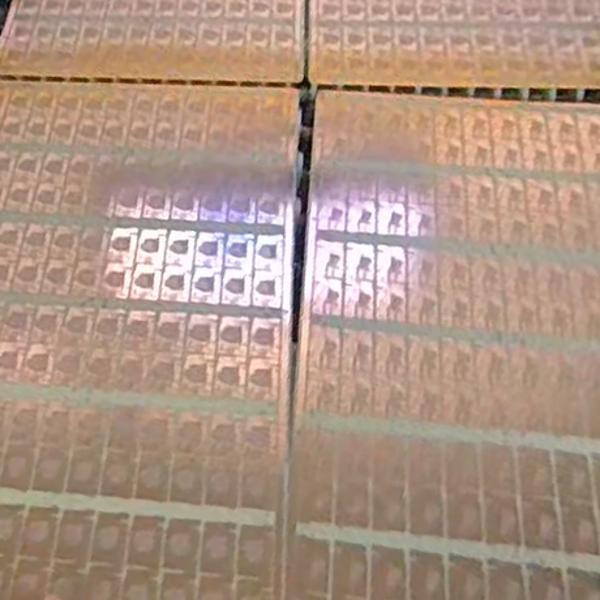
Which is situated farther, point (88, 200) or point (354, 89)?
point (354, 89)

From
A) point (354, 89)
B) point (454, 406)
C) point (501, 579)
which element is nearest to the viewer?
point (501, 579)

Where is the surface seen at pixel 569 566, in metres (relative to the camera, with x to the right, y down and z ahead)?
(0.169, 0.174, 0.551)

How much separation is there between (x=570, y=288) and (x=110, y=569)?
42.0 centimetres

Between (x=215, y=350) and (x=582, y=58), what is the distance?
1.622ft

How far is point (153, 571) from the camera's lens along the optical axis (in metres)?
0.506

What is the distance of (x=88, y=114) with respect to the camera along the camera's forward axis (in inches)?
30.41

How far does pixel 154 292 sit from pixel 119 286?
0.097ft

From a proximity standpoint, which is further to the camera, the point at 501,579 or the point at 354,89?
the point at 354,89

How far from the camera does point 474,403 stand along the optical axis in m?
0.623

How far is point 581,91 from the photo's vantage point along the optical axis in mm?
851

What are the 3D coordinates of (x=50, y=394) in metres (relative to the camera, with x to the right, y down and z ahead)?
(-0.186, 0.070, 0.579)

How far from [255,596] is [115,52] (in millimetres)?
574

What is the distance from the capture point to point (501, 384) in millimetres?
636

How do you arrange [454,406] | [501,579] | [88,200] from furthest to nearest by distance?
[88,200]
[454,406]
[501,579]

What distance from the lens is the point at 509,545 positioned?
0.555 meters

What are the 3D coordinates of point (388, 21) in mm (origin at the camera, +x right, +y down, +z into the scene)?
(80, -278, 896)

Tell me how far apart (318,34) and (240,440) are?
0.476 meters

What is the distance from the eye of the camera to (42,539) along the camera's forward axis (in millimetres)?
508

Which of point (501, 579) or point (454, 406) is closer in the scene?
point (501, 579)

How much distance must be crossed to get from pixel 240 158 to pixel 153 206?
0.096 m

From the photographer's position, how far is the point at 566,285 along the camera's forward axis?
69.7 centimetres

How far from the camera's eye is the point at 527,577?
1.783 ft
